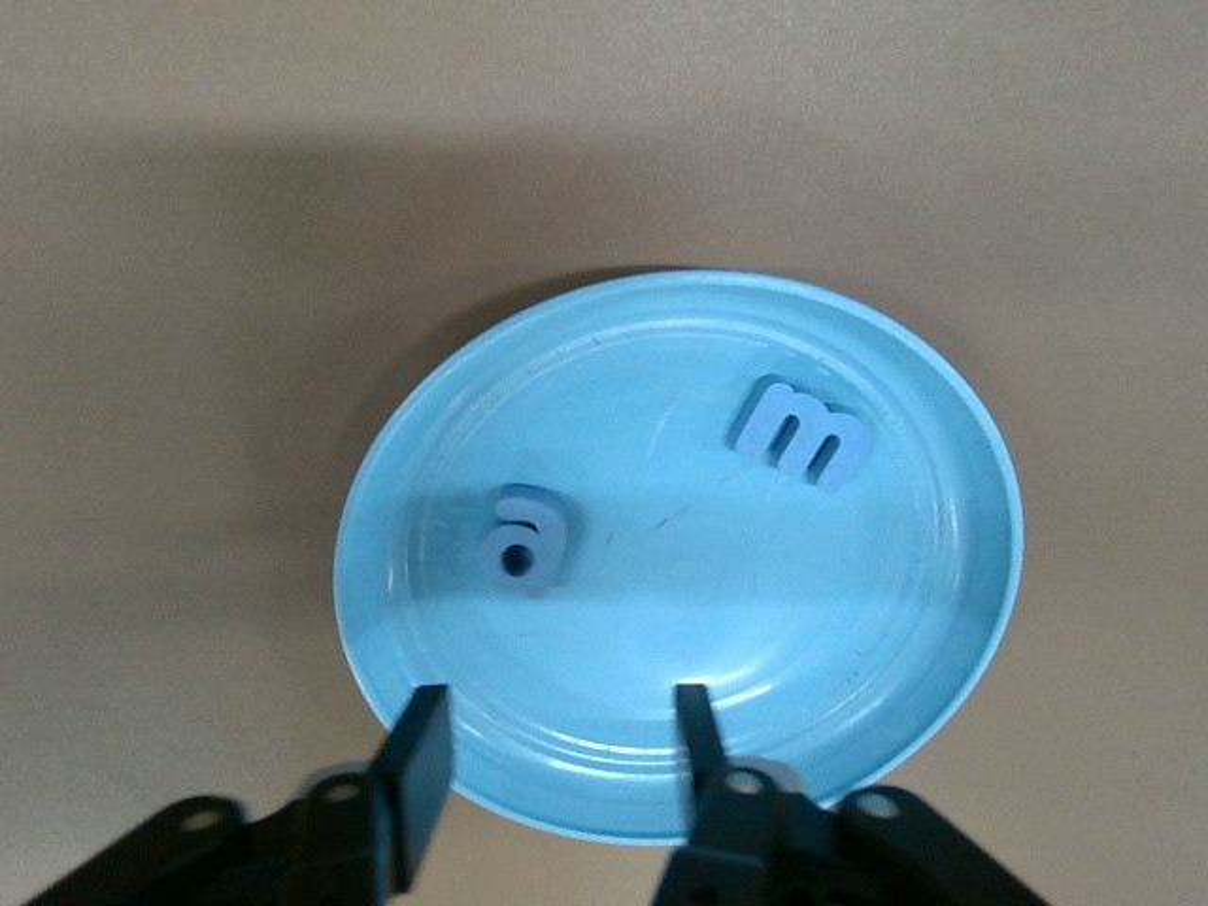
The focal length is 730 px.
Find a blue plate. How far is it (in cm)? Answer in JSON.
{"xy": [833, 584], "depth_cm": 23.4}
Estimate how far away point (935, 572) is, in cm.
22.7
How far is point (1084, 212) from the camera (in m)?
0.193
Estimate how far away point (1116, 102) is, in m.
0.182
